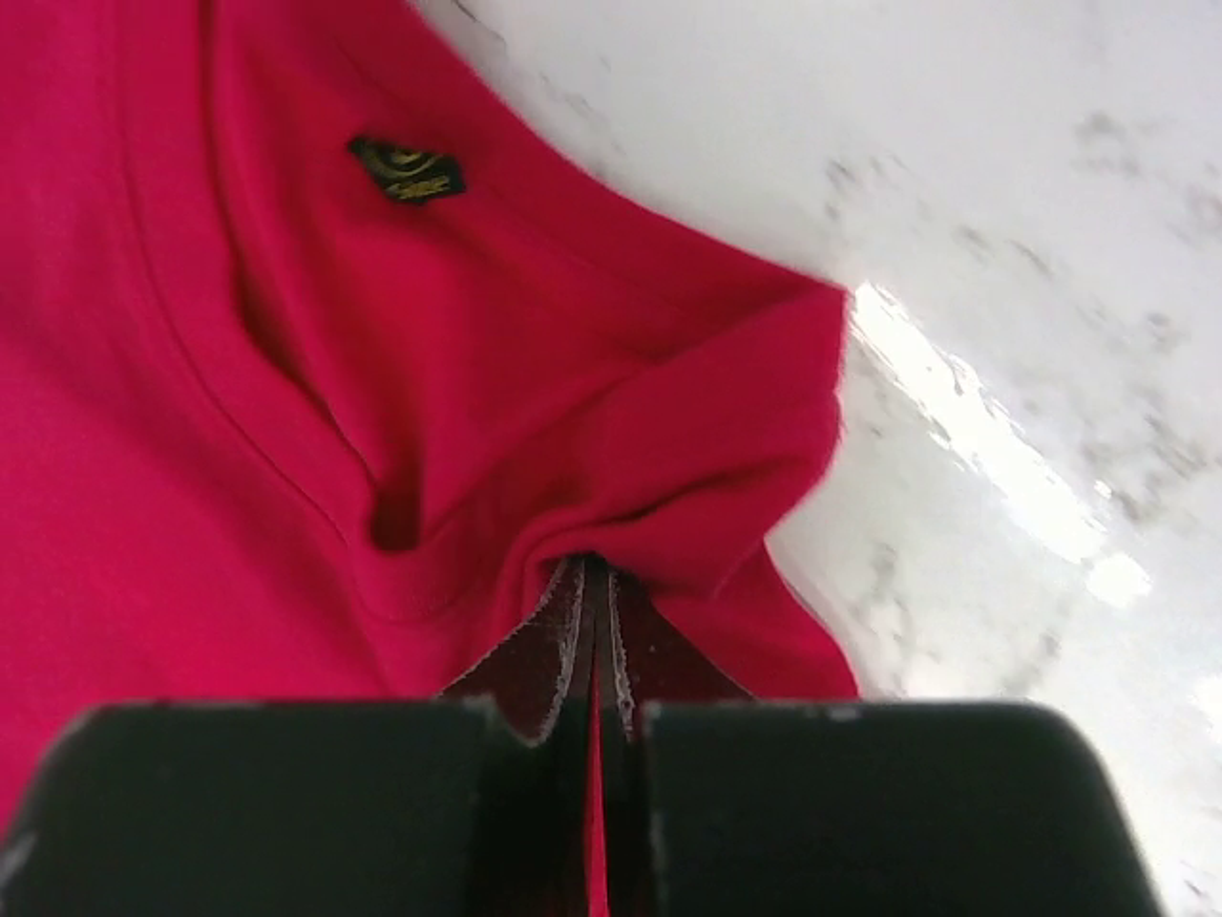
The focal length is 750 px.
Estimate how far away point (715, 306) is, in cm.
13.4
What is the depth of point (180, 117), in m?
0.14
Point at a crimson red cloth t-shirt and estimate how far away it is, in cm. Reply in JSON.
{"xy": [316, 415], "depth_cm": 15.2}
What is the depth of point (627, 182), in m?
0.13
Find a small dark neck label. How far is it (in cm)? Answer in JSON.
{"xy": [413, 176], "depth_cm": 13.6}
